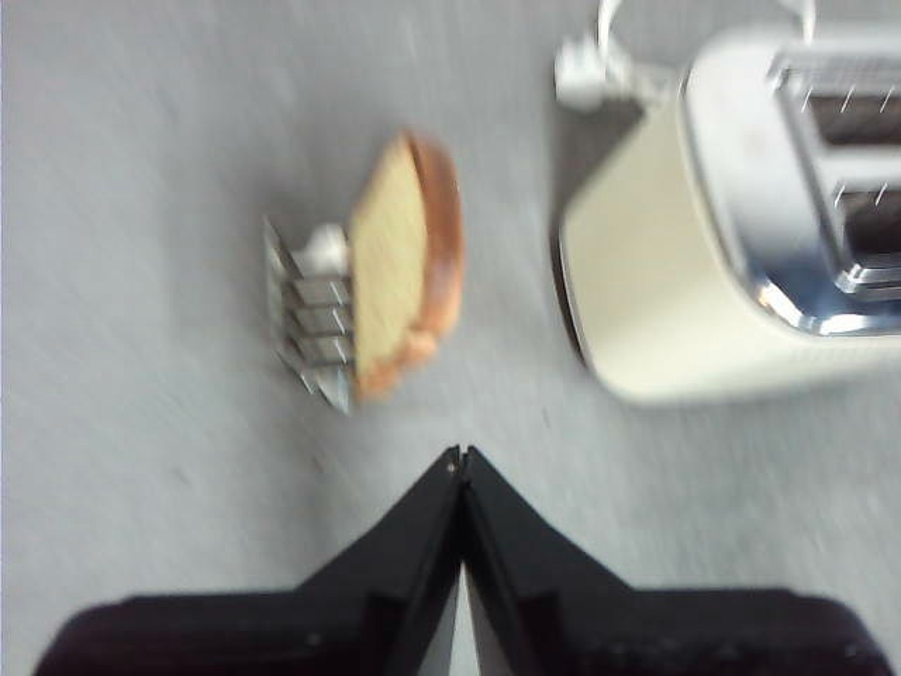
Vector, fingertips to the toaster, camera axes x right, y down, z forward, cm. (11.2, -6.9, 14.8)
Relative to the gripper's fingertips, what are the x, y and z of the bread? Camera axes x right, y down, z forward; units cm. (-2.9, -8.8, 19.2)
